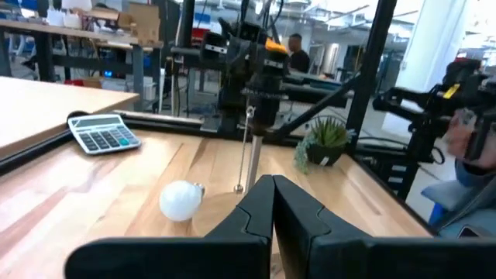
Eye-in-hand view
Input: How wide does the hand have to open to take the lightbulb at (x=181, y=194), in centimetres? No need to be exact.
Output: 5 cm
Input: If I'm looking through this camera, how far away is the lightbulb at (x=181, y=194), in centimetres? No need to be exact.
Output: 35 cm
